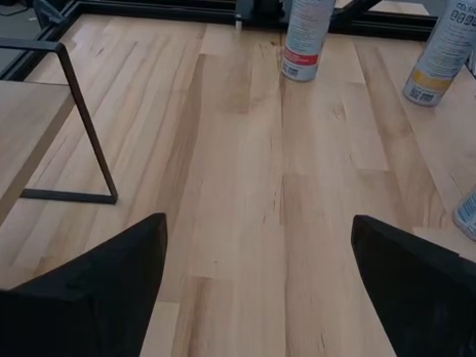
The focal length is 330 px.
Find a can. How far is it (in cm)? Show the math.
Pixel: (474, 2)
Edge pixels: (433, 30), (469, 54)
Apparent span = √((469 - 433)² + (54 - 30)²) = 43 px
Physical span ≈ 5.6 cm
Distance = focal length · physical span / apparent span = 330 · 5.6 / 43 = 43.0 cm
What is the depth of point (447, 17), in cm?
41.9
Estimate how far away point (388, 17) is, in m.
0.67
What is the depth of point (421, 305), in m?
0.07
